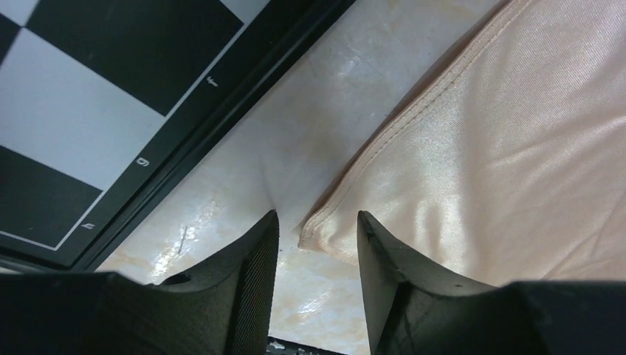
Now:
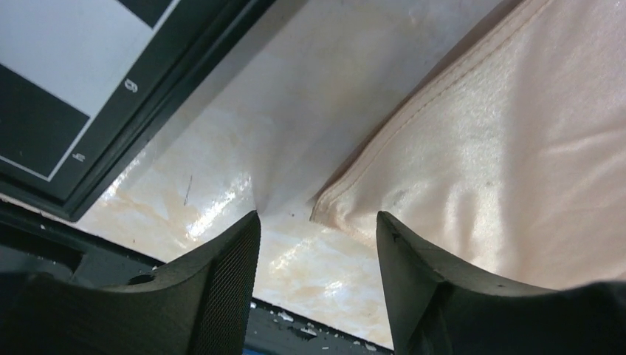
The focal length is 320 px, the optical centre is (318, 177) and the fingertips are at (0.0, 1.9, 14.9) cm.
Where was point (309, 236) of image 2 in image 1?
[296, 267]
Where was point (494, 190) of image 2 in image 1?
[454, 202]
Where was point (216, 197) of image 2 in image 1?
[210, 242]
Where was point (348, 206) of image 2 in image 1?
[331, 229]
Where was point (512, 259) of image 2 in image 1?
[474, 260]
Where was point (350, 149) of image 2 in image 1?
[328, 181]
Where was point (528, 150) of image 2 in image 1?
[477, 166]
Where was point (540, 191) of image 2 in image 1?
[491, 199]
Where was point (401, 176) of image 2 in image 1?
[376, 198]
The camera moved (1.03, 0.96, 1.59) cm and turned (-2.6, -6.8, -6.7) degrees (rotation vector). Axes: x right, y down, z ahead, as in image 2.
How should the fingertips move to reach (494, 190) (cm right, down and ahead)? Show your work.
Match in image 1: (454, 202)
Lens distortion: small
With the camera's turn undone = (454, 202) rotated by (2.6, 6.8, 6.7) degrees = (497, 207)
Shift in y = 207 - 190 = 17 px
Pixels from centre = 207 - 177 = 30 px
Depth = (focal length · move down - pixels from centre · move ahead) / shift = (320 · 0.96 - 30 · 1.59) / 17 = (307.2 - 47.7) / 17 = 259.5 / 17 = 15.3 cm
Right of the camera = (x - centre x) · depth / focal length = (494 - 318) · 15.3 / 320 = 8.4 cm
Down from the camera = (y - centre y) · depth / focal length = (190 - 177) · 15.3 / 320 = 0.6 cm
From the fingertips = (right, down, depth) - fingertips = (8.4, 0.6, 15.3) - (0.0, 1.9, 14.9) = (8.4, -1.3, 0.4) cm
Between the fingers? no
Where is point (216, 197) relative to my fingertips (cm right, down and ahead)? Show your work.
Match in image 1: (210, 242)
Lens distortion: small
With the camera's turn undone = (210, 242) rotated by (2.6, 6.8, 6.7) degrees = (246, 215)
Shift in x = 246 - 216 = 30 px
Pixels from centre = 246 - 318 = -72 px
Depth = (focal length · move right - pixels from centre · move ahead) / shift = (320 · 1.03 - (-72) · 1.59) / 30 = (329.6 - (-114.48)) / 30 = 444.08 / 30 = 14.8 cm
Right of the camera = (x - centre x) · depth / focal length = (216 - 318) · 14.8 / 320 = -4.7 cm
Down from the camera = (y - centre y) · depth / focal length = (197 - 177) · 14.8 / 320 = 0.9 cm
From the fingertips = (right, down, depth) - fingertips = (-4.7, 0.9, 14.8) - (0.0, 1.9, 14.9) = (-4.7, -1.0, -0.1) cm
Between the fingers? maybe
